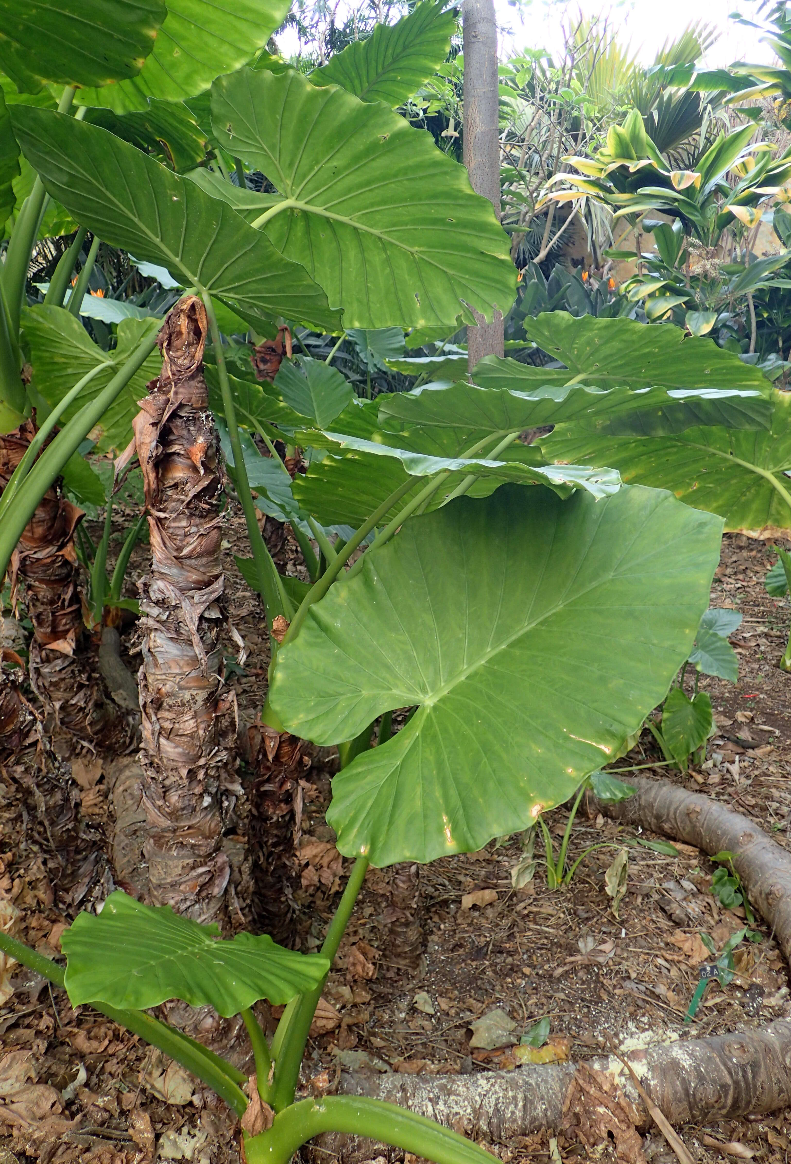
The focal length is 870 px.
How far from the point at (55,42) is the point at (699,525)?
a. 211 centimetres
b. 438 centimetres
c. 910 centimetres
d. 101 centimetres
d. 101 centimetres
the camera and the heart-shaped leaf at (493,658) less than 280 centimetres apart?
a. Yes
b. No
a. Yes
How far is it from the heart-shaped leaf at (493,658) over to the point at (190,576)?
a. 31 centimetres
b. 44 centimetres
b. 44 centimetres
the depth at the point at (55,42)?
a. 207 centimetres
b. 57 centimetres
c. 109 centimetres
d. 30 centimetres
c. 109 centimetres
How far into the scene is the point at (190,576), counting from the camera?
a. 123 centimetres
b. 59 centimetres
a. 123 centimetres
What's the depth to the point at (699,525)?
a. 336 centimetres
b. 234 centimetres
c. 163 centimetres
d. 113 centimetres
d. 113 centimetres
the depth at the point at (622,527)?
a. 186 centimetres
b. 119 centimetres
b. 119 centimetres
